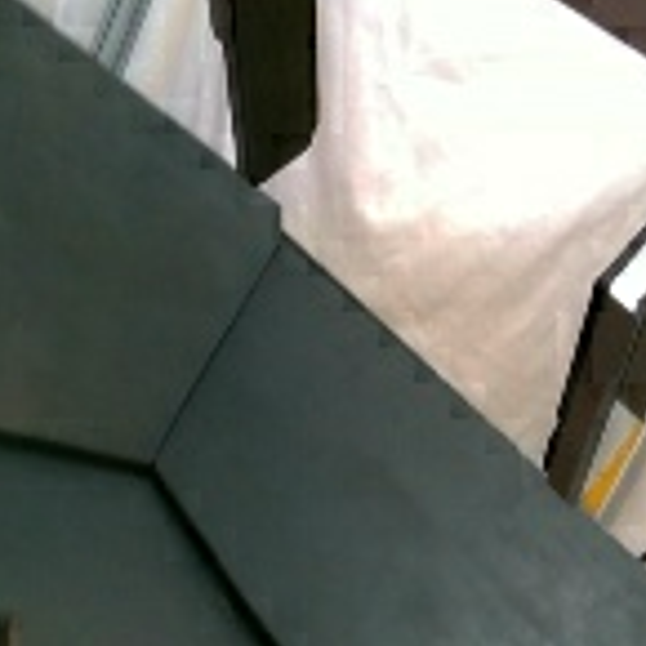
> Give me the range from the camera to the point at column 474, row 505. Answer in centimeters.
Maybe 44.5 cm.
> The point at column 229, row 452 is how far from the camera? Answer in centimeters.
47.9 cm from the camera.
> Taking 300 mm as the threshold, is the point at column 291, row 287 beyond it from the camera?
Yes.
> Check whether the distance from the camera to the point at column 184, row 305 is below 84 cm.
Yes.
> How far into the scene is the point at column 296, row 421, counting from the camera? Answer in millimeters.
Estimated at 496 mm.
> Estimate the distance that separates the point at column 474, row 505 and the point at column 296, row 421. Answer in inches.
Looks like 5.2 in.
